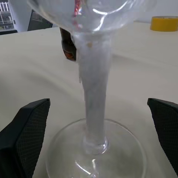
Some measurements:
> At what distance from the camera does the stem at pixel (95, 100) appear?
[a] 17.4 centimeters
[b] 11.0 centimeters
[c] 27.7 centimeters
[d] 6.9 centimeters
d
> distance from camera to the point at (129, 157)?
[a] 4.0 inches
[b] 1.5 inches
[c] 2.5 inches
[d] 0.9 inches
a
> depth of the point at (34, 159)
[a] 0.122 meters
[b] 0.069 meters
b
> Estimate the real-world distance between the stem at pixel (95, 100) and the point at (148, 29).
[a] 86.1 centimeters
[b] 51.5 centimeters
b
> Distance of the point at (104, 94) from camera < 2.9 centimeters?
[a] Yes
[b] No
b
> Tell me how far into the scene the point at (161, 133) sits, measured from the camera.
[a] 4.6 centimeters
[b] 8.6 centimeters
b
